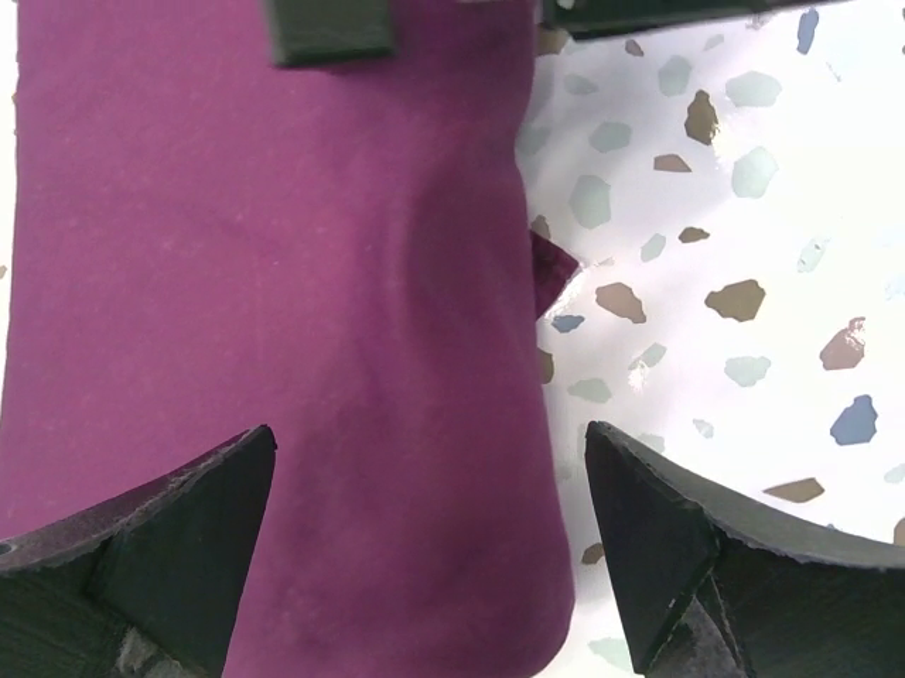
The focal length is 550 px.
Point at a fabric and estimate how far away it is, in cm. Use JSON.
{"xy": [256, 243], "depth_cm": 17.8}
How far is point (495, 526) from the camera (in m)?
0.16
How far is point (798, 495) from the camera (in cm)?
19.0
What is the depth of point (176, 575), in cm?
9.4
